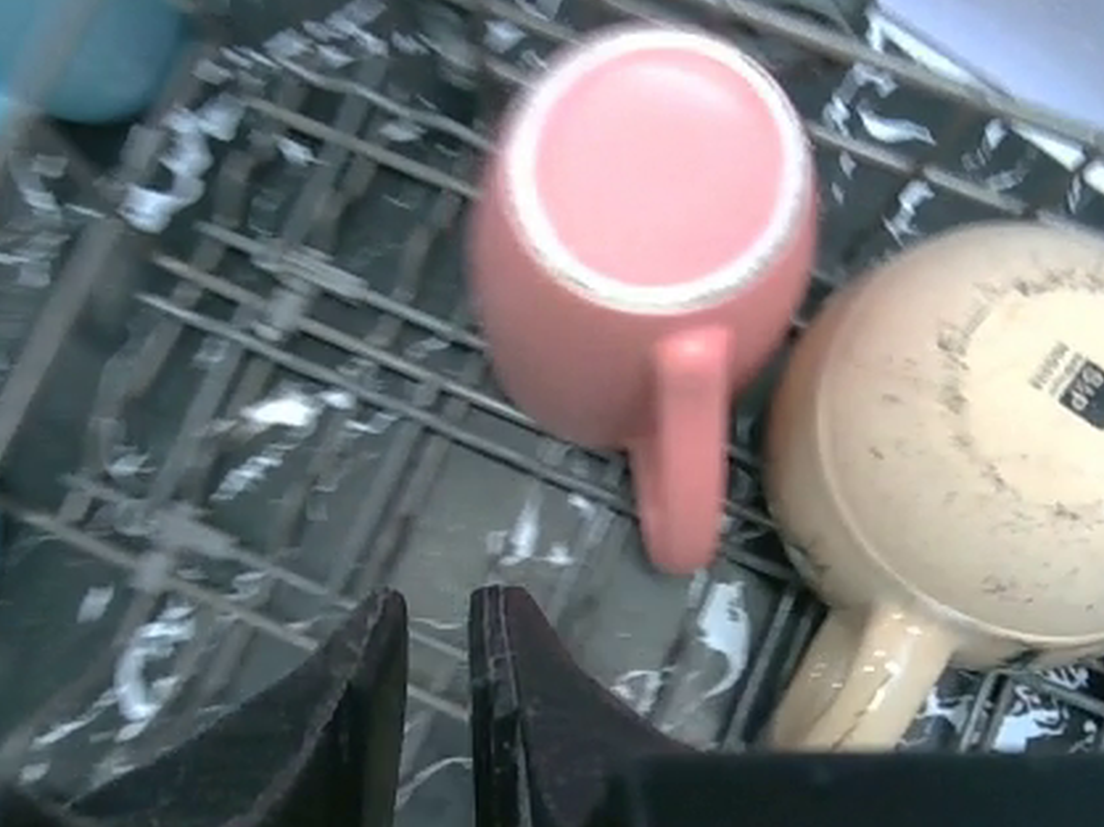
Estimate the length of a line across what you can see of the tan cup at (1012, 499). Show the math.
Actual size: about 9.2 cm
Edges: (1012, 225), (1012, 664)
Size in pixels = 664 - 225 = 439 px
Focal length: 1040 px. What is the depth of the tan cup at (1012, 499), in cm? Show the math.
Distance from the camera = focal length * actual size / size in pixels = 1040 * 9.2 / 439 = 21.8 cm
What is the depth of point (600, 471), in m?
0.30
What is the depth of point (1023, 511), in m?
0.20
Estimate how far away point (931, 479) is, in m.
0.20
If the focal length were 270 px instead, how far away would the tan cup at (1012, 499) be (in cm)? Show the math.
Distance from the camera = focal length * actual size / size in pixels = 270 * 9.2 / 439 = 5.7 cm
